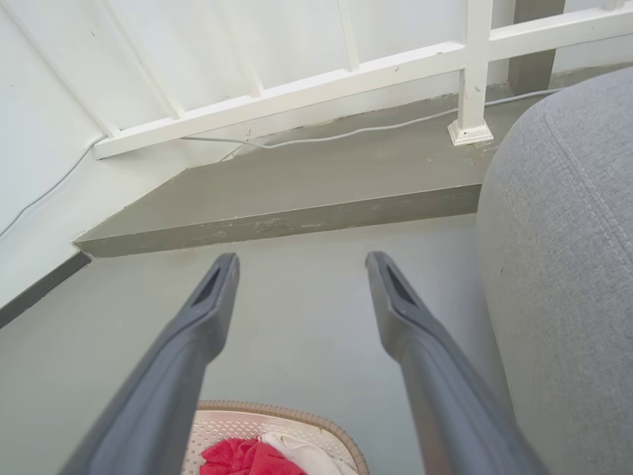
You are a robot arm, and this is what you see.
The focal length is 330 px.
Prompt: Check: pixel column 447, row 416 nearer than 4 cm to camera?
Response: No.

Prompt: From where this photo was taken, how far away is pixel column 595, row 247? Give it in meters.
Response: Looks like 0.201 m.

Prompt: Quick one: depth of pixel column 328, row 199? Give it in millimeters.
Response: Pixel column 328, row 199 sits about 637 mm away.

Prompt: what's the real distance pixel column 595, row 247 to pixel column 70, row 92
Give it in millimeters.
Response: Roughly 897 mm in a straight line.

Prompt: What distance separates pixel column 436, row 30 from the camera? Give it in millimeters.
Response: About 704 mm.

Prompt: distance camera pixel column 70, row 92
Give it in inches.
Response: I'd say 25.6 in.

